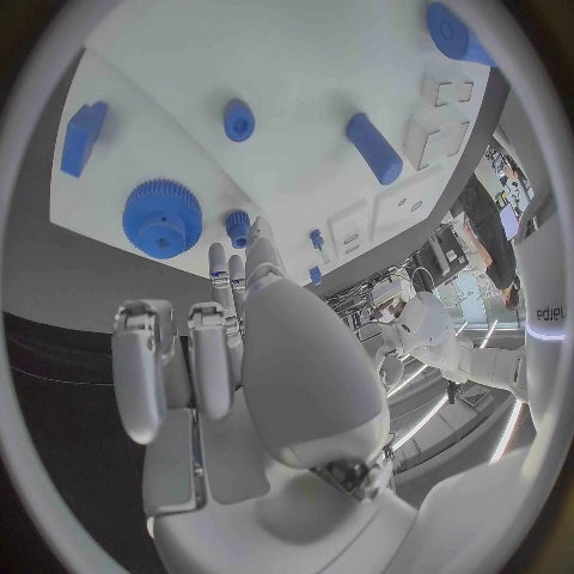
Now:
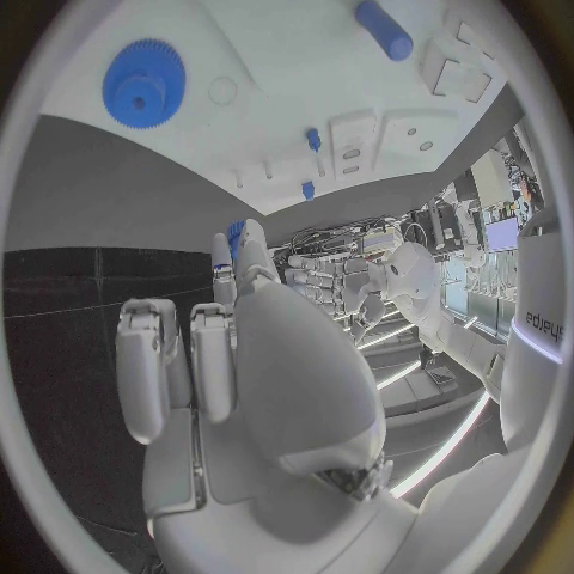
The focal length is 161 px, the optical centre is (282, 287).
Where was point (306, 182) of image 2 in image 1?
[312, 268]
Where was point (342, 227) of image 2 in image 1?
[350, 290]
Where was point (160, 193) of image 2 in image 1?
[181, 297]
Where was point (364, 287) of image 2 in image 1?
[380, 349]
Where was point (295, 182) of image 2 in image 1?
[303, 270]
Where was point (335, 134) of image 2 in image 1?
[335, 230]
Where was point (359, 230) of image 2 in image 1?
[366, 286]
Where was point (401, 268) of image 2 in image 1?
[412, 325]
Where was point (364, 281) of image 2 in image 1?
[379, 344]
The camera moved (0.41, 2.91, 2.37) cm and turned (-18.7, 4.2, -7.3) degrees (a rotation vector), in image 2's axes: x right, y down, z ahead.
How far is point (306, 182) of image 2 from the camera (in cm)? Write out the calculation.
In image 1: (312, 268)
Lens distortion: too large to triangulate
Estimated depth ≈ 25.3 cm
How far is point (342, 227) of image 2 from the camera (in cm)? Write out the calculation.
In image 1: (350, 290)
Lens distortion: too large to triangulate
Estimated depth ≈ 57.4 cm
